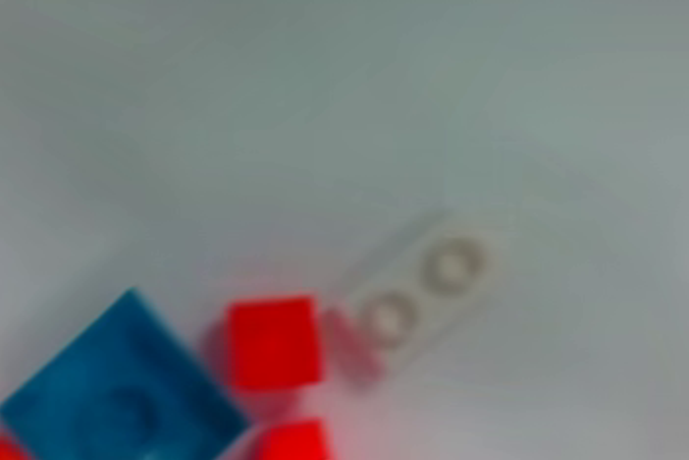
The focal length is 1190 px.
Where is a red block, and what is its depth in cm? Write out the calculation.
Location: (271, 345)
Edge pixels: (224, 348), (320, 341)
Size in pixels = √((320 − 224)² + (348 − 341)²) = 96 px
Actual size ≈ 1.7 cm
Depth = focal length × actual size / size in pixels = 1190 × 1.7 / 96 = 21.1 cm
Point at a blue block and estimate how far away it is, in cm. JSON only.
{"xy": [118, 419], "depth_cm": 20.6}
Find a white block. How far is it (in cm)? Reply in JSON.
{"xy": [419, 293], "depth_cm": 21.5}
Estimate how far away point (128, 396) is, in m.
0.21
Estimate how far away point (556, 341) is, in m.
0.22
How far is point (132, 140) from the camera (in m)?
0.23
